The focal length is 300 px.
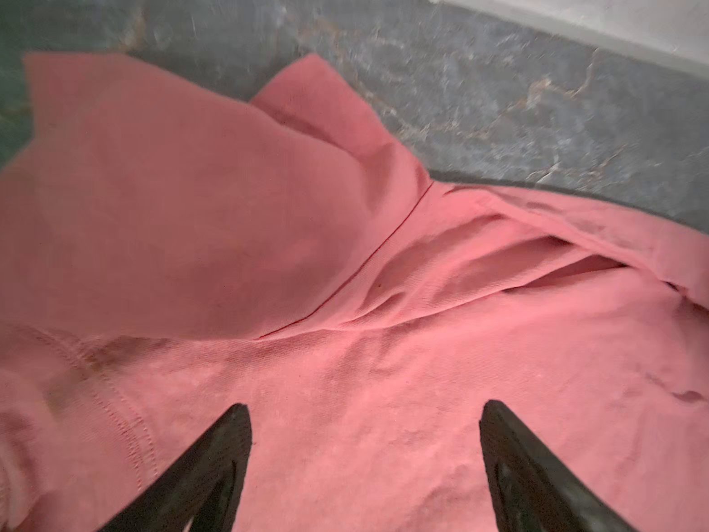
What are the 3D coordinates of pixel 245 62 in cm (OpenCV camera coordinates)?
(-6.2, -10.9, 17.3)

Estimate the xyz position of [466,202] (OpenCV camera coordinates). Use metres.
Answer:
(0.077, -0.041, 0.204)

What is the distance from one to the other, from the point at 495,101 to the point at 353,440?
9.28 inches

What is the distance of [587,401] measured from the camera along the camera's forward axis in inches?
8.59

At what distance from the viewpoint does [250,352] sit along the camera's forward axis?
16.1 cm

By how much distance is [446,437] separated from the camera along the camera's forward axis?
186 millimetres

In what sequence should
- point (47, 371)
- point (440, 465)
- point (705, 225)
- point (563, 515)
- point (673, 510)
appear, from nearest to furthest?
1. point (563, 515)
2. point (47, 371)
3. point (440, 465)
4. point (673, 510)
5. point (705, 225)

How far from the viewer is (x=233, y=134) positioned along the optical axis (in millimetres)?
162

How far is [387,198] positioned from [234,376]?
123 mm

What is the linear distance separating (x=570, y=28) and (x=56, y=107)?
0.369 metres

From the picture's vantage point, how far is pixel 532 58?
234 mm

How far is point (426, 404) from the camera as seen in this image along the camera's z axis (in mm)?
184

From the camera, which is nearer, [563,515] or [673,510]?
[563,515]

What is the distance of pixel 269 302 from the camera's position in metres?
0.164

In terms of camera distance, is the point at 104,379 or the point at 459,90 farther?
the point at 459,90

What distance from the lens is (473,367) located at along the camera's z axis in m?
0.195

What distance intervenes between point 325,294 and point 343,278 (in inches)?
0.51

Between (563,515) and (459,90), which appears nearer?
(563,515)

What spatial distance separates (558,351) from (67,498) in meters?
0.281

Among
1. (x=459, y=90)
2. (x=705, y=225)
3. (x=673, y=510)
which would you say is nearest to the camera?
(x=459, y=90)

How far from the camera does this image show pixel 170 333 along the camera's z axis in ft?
0.499

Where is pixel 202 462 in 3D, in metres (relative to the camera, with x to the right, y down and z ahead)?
(-0.035, 0.042, 0.073)

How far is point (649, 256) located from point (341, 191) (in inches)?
10.60
